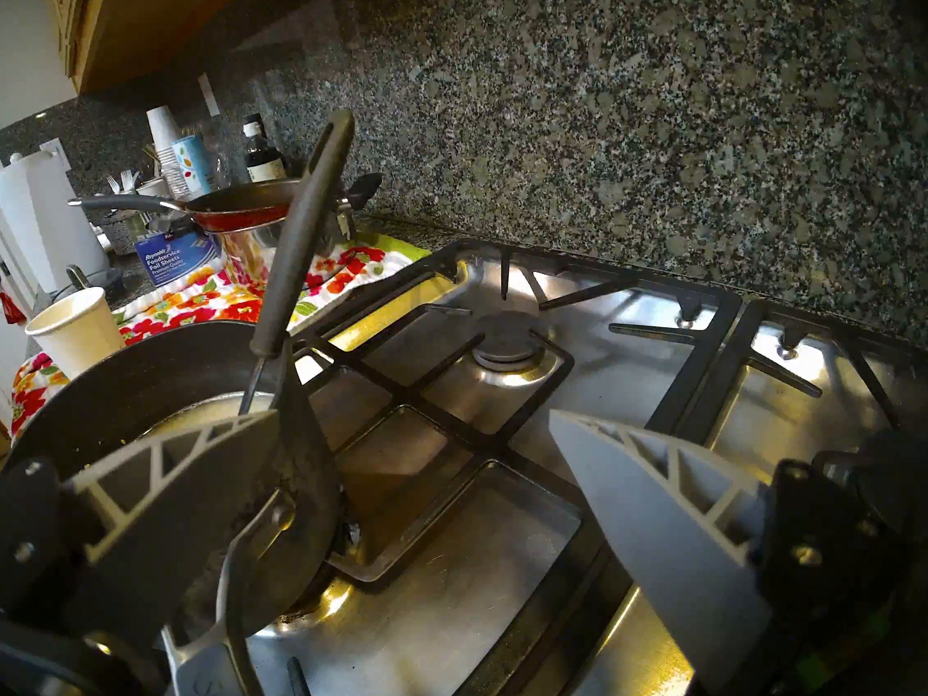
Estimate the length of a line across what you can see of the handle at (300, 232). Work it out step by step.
Real span ≈ 12.3 cm
Endpoints: (258, 356), (344, 109)
Apparent span = √((344 − 258)² + (356 − 109)²) = 262 px
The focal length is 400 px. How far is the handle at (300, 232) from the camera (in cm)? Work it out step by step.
Distance from the camera = focal length × real span ÷ apparent span = 400 × 12.3 ÷ 262 = 18.8 cm
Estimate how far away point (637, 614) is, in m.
0.157
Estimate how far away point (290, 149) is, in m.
0.835
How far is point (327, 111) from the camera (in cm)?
67.7
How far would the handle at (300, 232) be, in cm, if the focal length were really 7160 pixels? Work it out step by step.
Distance from the camera = focal length × real span ÷ apparent span = 7160 × 12.3 ÷ 262 = 336.1 cm
